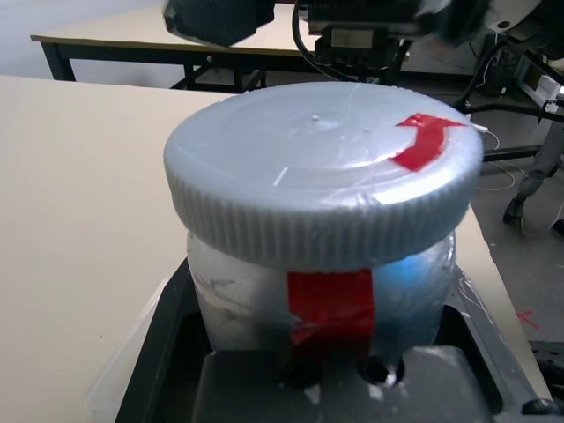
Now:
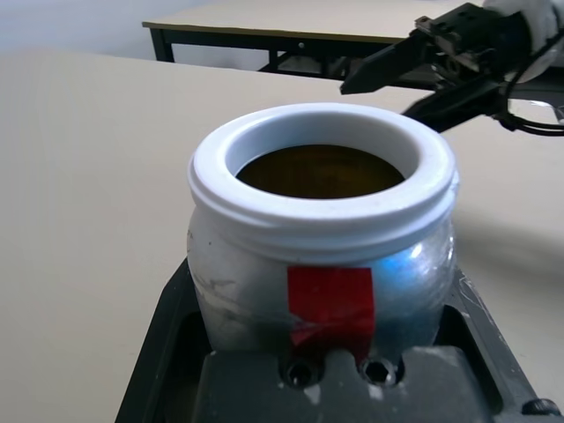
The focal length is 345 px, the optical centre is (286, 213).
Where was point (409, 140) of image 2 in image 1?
moved
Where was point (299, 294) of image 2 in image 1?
on the gripper
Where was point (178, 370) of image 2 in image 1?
on the gripper
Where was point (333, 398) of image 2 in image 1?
on the gripper
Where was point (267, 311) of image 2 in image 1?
on the gripper
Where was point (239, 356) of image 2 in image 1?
on the gripper
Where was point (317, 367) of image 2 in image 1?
on the gripper
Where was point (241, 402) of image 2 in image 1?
on the gripper
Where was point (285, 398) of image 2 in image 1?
on the gripper
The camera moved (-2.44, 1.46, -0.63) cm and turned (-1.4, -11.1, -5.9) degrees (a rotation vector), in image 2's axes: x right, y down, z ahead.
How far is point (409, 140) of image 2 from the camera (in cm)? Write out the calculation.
In image 1: it moved, so can't triangulate
Depth ≈ 8.3 cm
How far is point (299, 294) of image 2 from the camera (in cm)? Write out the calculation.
In image 1: it moves with the camera, so can't triangulate
Depth ≈ 6.3 cm
